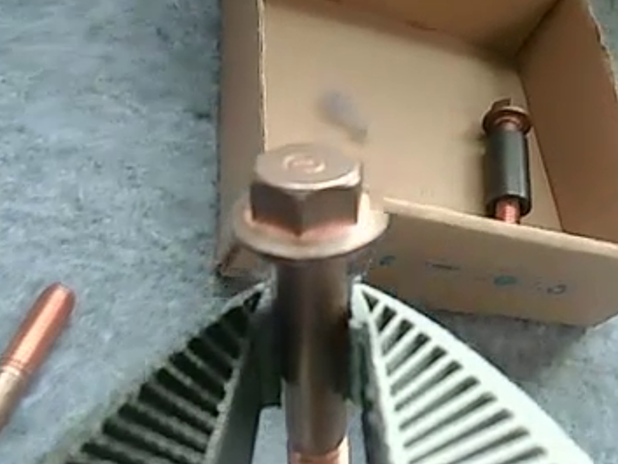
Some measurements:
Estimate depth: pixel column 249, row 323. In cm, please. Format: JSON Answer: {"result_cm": 11.6}
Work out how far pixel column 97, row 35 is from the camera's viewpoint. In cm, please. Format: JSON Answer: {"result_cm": 28.7}
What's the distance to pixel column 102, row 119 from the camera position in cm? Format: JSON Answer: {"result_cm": 26.9}
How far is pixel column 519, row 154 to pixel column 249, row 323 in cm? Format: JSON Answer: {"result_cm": 22.4}
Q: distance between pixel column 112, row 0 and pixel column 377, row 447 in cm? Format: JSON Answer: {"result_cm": 24.8}
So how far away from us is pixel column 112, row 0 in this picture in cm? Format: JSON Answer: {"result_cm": 29.9}
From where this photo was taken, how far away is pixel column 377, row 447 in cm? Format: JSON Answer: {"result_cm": 9.4}
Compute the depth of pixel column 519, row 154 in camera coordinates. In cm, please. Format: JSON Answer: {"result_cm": 31.5}
